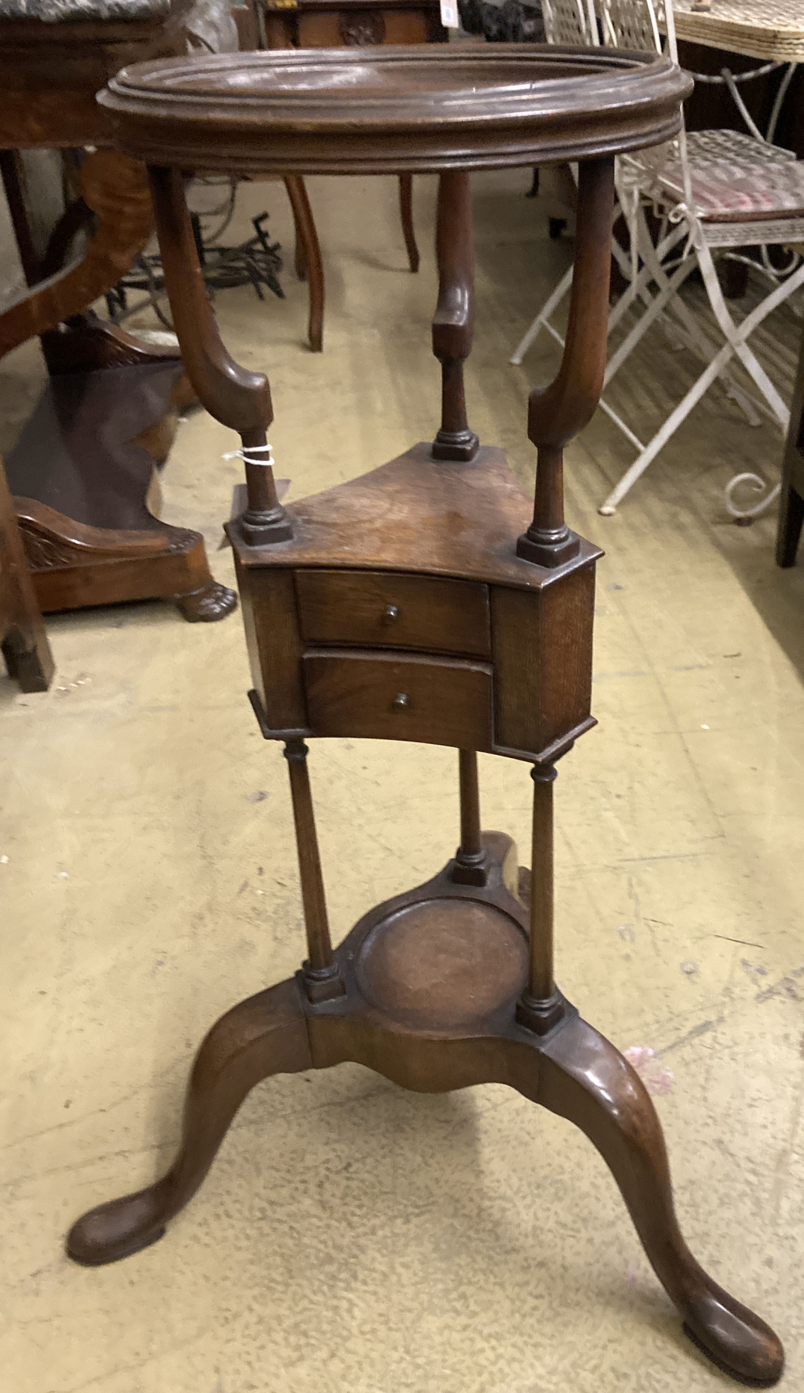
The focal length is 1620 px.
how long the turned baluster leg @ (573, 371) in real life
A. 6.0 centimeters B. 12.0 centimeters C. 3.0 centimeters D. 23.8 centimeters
D. 23.8 centimeters

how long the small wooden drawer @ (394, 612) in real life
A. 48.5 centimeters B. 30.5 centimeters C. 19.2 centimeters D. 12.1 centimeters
D. 12.1 centimeters

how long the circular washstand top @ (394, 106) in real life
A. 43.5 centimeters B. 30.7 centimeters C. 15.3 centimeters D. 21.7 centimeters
B. 30.7 centimeters

